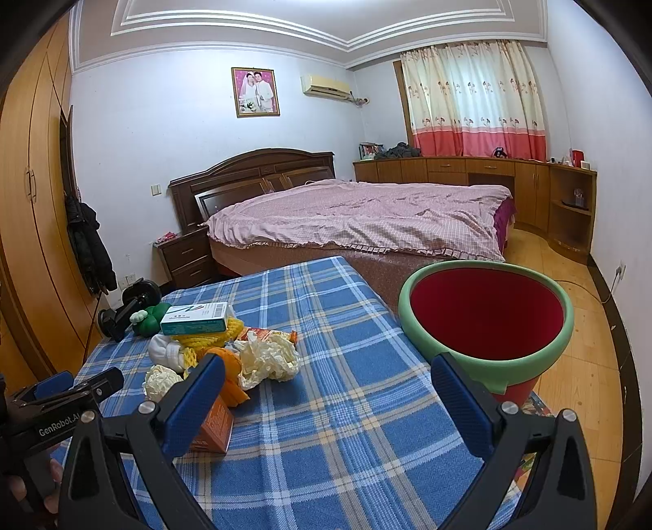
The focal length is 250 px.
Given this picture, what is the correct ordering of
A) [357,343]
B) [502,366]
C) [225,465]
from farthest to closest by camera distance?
[357,343], [502,366], [225,465]

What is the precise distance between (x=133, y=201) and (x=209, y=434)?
2.245 m

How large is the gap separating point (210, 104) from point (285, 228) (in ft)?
6.001

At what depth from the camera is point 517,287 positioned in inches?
12.61

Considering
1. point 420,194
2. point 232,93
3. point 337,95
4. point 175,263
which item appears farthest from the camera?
point 337,95

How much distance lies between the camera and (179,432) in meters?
0.062

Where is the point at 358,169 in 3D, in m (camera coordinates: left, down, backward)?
(-0.473, -1.693, -3.427)

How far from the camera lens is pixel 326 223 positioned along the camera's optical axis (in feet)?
3.668

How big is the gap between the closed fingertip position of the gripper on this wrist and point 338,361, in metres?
0.142

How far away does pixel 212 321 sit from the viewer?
282 mm

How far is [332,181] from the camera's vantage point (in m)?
2.818

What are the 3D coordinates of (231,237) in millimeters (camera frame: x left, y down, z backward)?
(635, -305, -1570)

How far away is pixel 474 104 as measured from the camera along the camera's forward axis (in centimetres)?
209.7

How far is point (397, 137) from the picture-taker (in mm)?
3129

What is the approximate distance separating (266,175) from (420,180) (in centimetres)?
188.9

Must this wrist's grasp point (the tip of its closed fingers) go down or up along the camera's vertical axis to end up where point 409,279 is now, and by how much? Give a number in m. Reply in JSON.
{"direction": "up", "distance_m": 0.043}

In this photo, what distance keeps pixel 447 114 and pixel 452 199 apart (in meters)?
2.185

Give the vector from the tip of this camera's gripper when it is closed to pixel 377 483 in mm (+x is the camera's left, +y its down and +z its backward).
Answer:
(-35, 106, -4)

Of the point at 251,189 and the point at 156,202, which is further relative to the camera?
the point at 251,189

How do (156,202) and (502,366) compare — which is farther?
(156,202)

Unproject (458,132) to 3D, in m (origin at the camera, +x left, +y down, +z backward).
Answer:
(-1.660, -1.901, -2.414)

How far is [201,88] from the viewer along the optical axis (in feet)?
5.460

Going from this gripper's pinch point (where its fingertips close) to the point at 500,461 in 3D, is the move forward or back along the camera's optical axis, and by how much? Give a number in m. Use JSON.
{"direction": "back", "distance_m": 0.089}

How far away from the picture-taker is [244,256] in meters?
1.493

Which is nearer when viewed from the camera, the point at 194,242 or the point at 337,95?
the point at 194,242

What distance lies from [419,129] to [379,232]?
280.7cm

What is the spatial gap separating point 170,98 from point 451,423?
2.737 meters
